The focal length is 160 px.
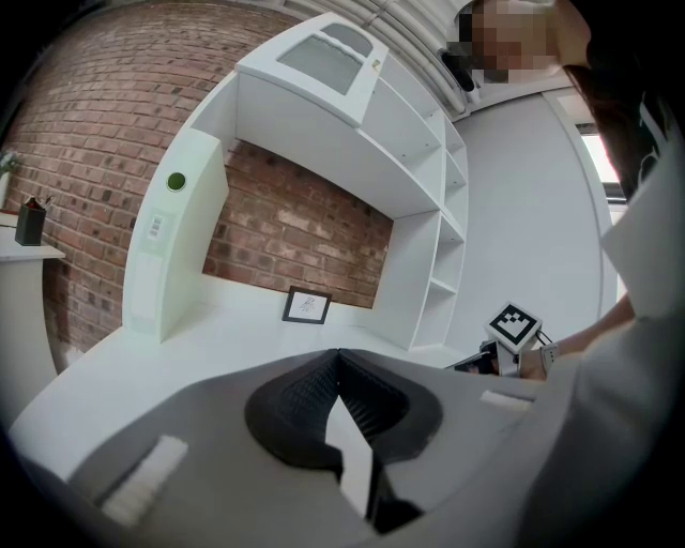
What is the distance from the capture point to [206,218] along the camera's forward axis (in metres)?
0.271

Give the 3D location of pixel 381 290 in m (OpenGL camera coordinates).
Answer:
(0.178, -0.082, -0.677)

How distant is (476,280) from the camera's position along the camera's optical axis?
0.807 meters

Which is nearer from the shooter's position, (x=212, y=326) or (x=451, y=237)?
(x=212, y=326)

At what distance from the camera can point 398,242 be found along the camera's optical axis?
65.9 centimetres

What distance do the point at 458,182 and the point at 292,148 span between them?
33.50 inches

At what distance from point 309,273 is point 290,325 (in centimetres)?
22.8

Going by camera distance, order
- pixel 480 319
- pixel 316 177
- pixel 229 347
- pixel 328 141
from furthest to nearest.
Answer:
pixel 480 319, pixel 316 177, pixel 328 141, pixel 229 347

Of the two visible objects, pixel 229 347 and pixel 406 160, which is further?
pixel 406 160

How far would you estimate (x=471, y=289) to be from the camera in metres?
0.821

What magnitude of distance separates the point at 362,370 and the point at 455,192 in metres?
1.038

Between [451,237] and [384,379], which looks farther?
[451,237]

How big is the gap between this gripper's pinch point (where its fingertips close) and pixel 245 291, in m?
0.432

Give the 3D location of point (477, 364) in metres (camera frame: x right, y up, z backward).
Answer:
(0.194, -0.131, -0.167)

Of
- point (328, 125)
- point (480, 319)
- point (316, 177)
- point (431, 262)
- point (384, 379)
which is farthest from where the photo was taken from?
point (480, 319)

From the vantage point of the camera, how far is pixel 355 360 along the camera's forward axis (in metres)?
0.089

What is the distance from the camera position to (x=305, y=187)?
1.876ft

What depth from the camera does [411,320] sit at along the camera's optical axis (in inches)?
20.28

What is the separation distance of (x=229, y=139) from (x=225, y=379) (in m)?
0.581

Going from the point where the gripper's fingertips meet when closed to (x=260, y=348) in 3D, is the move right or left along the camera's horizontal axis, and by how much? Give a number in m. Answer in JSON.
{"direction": "left", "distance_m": 0.162}

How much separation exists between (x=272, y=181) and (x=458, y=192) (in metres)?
0.928

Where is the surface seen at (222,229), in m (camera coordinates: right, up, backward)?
(-0.380, 0.136, -0.446)

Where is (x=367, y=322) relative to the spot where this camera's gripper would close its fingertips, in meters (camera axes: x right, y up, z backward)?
(0.114, -0.173, -0.576)

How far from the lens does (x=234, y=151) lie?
0.423 m

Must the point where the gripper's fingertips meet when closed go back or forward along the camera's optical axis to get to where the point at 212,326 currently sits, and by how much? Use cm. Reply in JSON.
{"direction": "forward", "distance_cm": 16.8}

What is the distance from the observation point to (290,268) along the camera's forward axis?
578mm

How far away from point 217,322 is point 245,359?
144 millimetres
